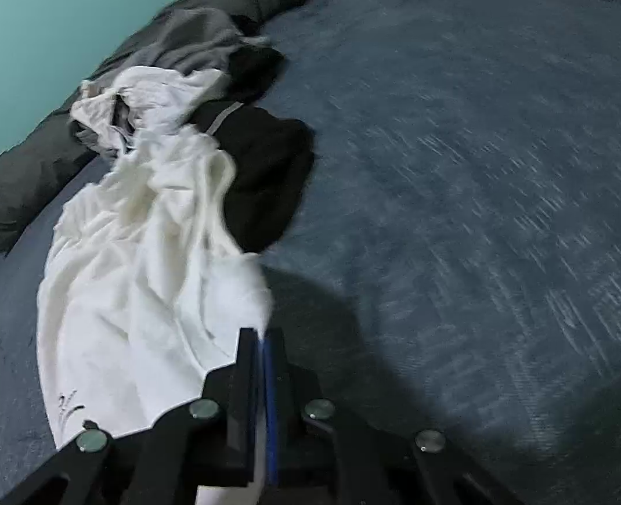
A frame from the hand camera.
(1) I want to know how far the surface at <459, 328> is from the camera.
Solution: ~15.9 centimetres
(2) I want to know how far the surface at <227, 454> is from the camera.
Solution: ~6.8 centimetres
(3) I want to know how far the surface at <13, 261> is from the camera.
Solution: ~76.7 centimetres
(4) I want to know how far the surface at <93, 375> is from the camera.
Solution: ~20.4 centimetres
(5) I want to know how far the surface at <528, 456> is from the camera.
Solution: ~10.4 centimetres
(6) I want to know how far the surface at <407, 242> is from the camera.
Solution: ~20.8 centimetres
